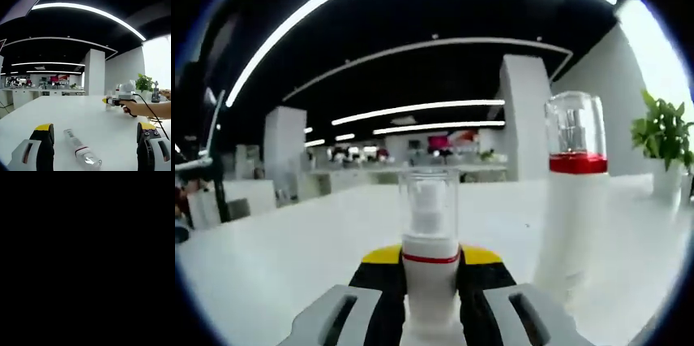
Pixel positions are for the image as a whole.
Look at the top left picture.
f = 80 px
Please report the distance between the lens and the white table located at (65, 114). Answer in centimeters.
Roughly 35.0 centimetres.
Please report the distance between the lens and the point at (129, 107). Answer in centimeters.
Roughly 28.0 centimetres.
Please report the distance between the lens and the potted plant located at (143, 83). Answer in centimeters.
Roughly 78.1 centimetres.
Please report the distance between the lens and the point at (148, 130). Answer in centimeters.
Roughly 5.9 centimetres.
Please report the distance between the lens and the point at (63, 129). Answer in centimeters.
Roughly 20.8 centimetres.
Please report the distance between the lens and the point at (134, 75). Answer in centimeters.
Roughly 227.4 centimetres.
